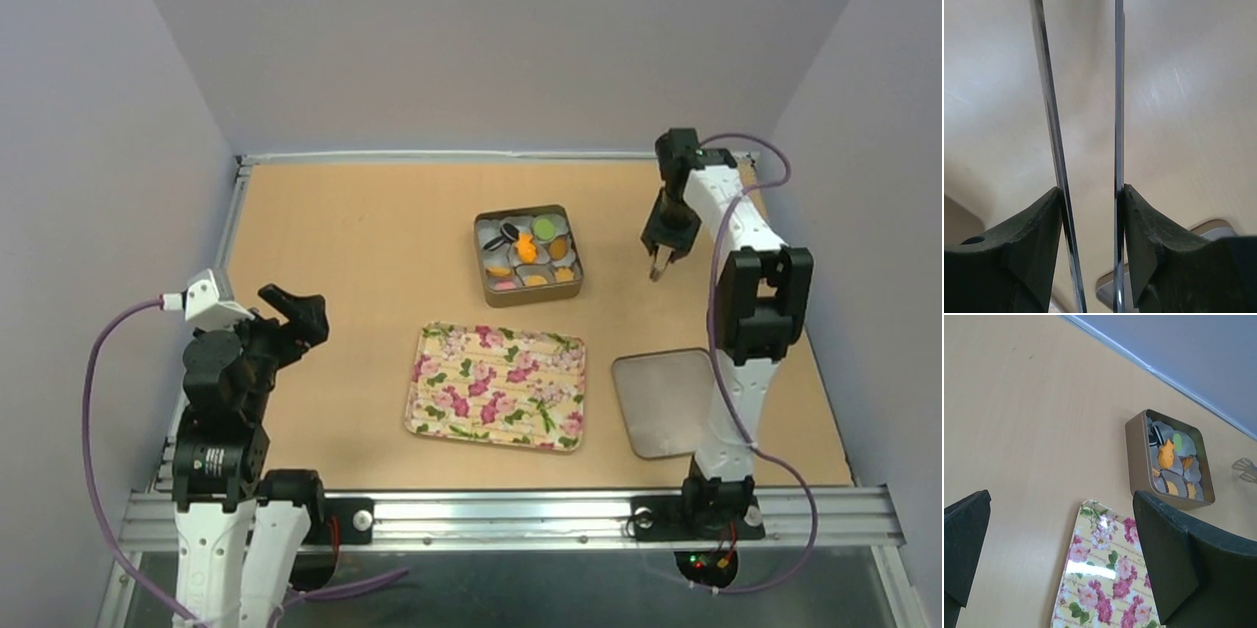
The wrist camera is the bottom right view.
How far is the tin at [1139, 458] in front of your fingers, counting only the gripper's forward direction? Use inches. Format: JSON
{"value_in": 10.2}
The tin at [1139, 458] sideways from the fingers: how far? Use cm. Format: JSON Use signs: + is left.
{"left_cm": -13.7}
